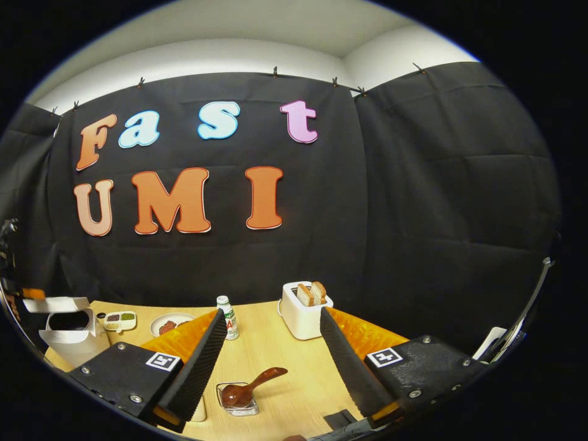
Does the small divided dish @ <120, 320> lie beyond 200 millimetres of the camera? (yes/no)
yes

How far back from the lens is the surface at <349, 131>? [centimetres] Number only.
94.5

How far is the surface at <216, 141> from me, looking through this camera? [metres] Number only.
0.742

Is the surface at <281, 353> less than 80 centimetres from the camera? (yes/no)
yes

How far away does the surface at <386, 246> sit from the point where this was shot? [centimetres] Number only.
86.3

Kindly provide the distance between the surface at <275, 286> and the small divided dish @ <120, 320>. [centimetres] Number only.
78.1

